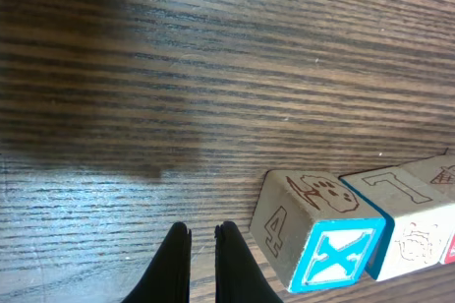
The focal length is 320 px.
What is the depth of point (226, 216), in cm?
12.3
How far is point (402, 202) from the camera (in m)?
0.12
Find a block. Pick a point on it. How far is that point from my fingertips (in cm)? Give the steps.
Where the fingertips would meet: at (196, 240), depth ≈ 9.5 cm
Block: at (316, 225), depth ≈ 9.5 cm
Ahead = object depth - fingertip depth = 9.5 - 9.5 = 0.0 cm
Right of the fingertips ≈ 3.6 cm
Down from the fingertips ≈ -0.4 cm
Total distance = √(ahead² + right² + down²) = √(0.0² + 3.6² + (-0.4)²) = 3.6 cm
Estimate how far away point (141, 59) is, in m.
0.09
